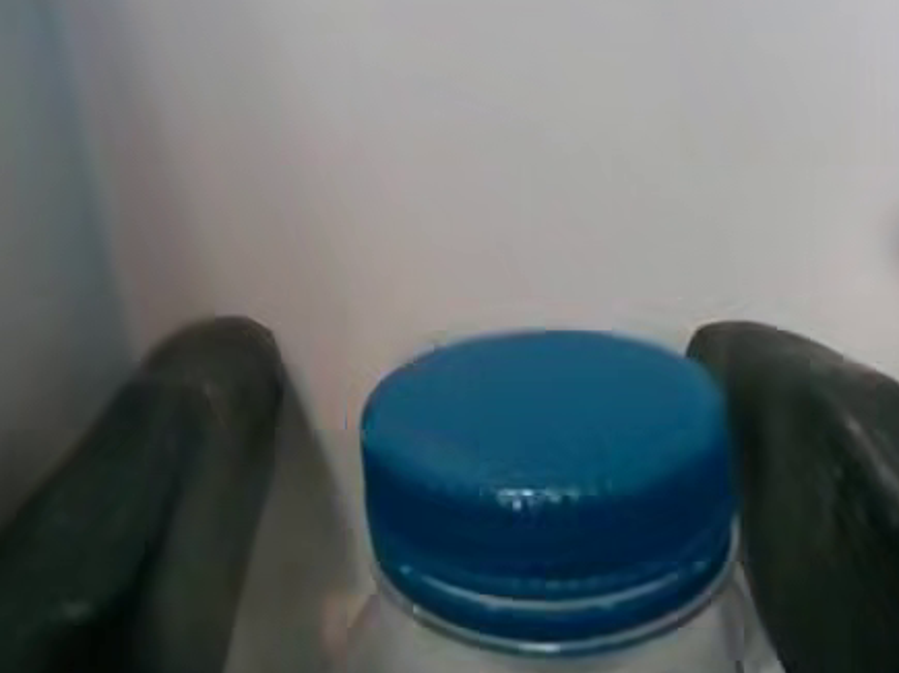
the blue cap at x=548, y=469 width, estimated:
0.03 meters
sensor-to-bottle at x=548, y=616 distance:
0.06 meters
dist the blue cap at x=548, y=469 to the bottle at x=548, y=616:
0.01 meters
